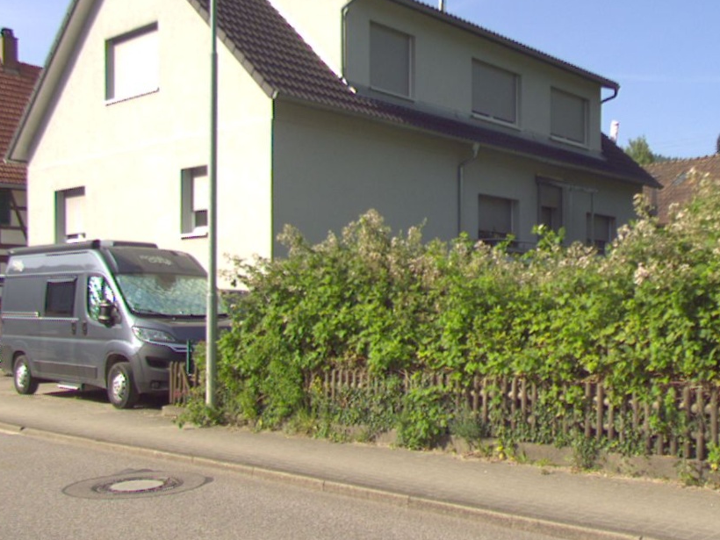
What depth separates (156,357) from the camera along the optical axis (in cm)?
1271

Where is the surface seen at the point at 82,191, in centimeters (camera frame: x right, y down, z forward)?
(-591, -162, 1957)

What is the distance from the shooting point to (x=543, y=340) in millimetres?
7884

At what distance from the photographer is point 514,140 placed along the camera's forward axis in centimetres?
2029

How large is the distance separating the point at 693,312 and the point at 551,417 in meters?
1.60

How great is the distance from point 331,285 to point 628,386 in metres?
4.00

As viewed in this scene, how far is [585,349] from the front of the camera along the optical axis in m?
7.38

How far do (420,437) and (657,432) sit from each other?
2433mm

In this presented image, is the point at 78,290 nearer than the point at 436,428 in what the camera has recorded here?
No

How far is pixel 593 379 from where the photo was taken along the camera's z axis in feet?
25.1

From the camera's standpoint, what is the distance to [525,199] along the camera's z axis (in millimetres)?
20406

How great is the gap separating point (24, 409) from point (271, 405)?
5.72m

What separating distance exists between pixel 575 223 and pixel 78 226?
1182 cm

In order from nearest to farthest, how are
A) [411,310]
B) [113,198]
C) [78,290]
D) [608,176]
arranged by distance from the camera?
1. [411,310]
2. [78,290]
3. [113,198]
4. [608,176]

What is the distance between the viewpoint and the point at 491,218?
19764 mm

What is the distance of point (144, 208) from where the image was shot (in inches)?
695

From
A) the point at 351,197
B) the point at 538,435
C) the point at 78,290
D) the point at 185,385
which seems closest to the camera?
the point at 538,435

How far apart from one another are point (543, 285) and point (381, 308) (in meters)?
1.76

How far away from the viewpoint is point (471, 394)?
27.0 feet

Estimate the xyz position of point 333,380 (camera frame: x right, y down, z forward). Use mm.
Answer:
(-287, 1202, 9769)

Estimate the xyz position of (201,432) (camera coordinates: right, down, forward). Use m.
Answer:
(-1.90, 1.92, 10.79)

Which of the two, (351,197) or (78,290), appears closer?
(78,290)
